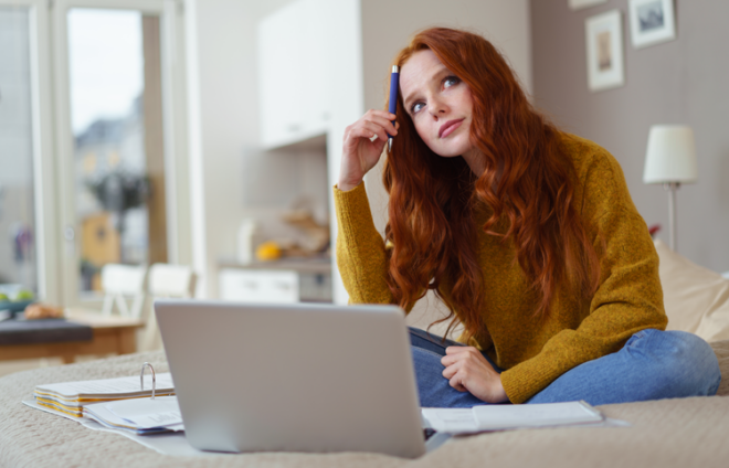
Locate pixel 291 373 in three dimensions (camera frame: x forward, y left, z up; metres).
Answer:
(0.73, 0.08, -0.15)

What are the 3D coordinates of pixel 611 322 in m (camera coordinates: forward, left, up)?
(1.11, -0.39, -0.14)

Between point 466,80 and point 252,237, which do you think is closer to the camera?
point 466,80

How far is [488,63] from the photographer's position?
1.33 metres

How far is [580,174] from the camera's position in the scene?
125 centimetres

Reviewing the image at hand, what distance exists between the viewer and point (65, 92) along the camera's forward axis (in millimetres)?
4328

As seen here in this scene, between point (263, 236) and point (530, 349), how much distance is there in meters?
3.10

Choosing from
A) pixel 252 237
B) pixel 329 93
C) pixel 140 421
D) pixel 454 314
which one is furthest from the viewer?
pixel 252 237

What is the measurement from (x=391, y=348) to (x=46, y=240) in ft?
13.4

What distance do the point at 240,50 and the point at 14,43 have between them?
134 cm

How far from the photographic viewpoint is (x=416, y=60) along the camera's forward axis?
1.36 metres

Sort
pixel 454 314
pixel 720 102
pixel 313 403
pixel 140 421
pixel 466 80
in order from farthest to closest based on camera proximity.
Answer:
pixel 720 102 > pixel 454 314 > pixel 466 80 > pixel 140 421 > pixel 313 403

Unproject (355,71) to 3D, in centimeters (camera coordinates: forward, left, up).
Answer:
(302, 4, 70)

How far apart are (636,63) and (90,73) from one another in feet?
10.5

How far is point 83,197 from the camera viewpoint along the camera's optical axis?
174 inches

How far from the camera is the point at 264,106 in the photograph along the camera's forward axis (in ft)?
14.5

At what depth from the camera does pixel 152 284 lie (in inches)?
123

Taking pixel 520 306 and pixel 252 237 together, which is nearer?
pixel 520 306

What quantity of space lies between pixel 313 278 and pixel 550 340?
2.43 meters

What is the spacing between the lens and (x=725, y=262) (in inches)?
109

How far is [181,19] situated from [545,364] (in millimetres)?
4142

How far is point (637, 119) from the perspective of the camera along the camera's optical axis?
3102 millimetres

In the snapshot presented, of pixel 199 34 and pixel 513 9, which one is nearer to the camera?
pixel 513 9
